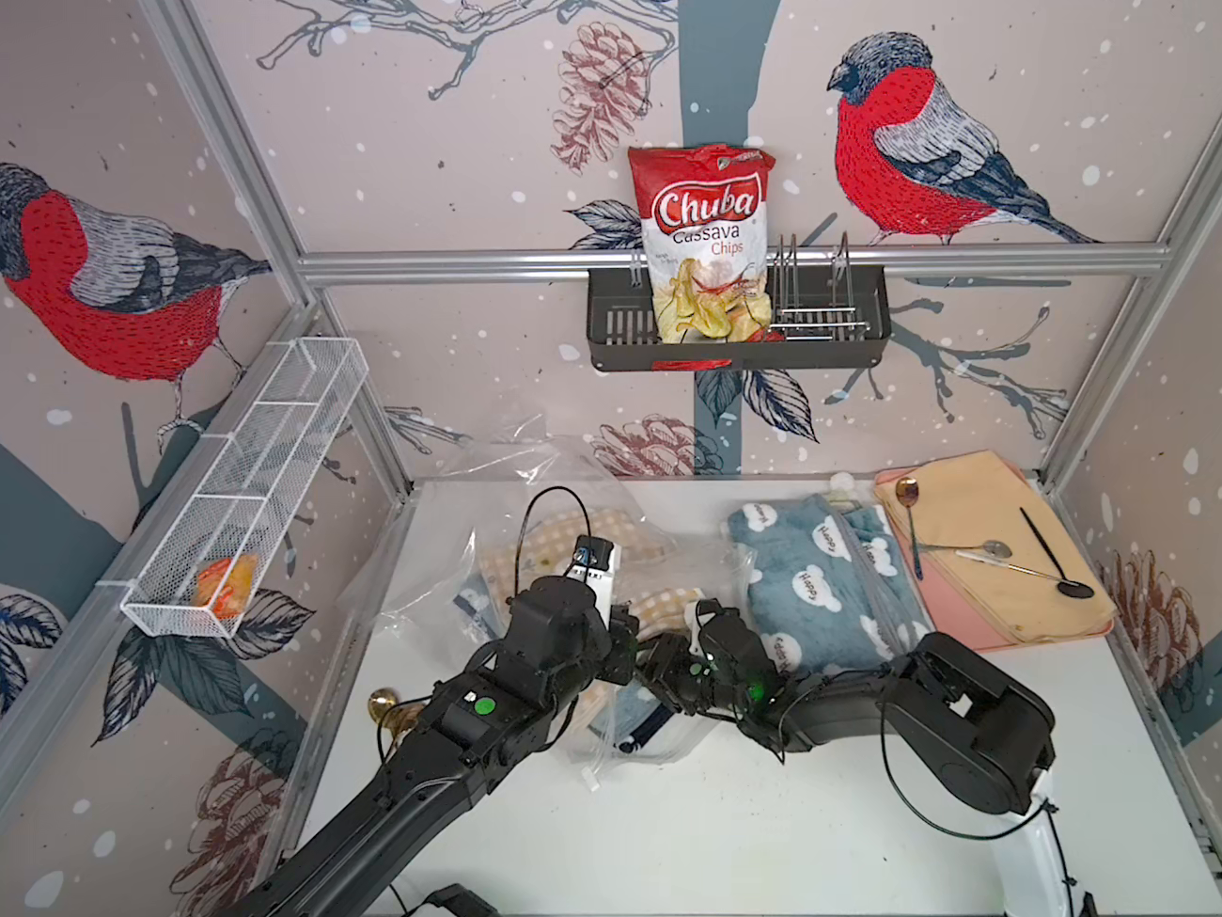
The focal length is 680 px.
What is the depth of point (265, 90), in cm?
79.7
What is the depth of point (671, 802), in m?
0.869
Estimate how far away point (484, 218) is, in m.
0.924
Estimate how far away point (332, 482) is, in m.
1.083
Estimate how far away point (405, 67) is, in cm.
79.3
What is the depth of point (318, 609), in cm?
102.6
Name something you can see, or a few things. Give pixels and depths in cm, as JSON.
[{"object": "rainbow metallic spoon", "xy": [907, 490], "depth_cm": 118.7}, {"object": "beige folded cloth", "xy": [991, 528], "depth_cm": 116.0}, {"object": "red cassava chips bag", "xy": [702, 207], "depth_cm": 83.1}, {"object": "white wire mesh basket", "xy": [258, 470], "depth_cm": 81.7}, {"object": "black spoon", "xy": [1066, 587], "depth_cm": 106.6}, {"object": "orange item in basket", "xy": [227, 584], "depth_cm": 67.5}]
